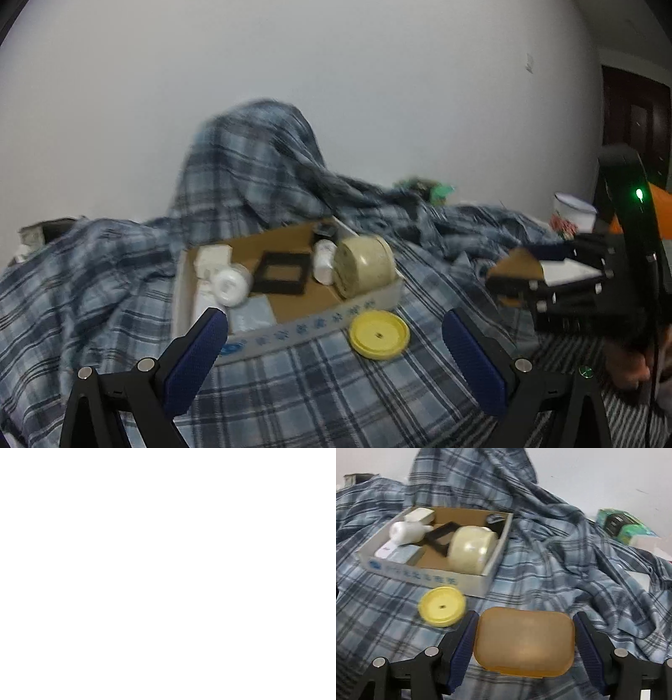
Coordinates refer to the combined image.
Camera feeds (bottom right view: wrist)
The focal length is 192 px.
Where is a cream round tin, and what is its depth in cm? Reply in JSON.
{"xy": [472, 551], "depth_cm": 22.0}
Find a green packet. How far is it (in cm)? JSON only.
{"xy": [624, 524], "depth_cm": 35.4}
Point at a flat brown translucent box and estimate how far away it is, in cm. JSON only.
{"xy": [525, 642], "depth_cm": 10.1}
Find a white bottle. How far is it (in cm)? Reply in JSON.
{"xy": [407, 532], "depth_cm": 26.6}
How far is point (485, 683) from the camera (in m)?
0.155
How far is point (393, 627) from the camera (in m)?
0.184
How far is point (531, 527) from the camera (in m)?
0.348
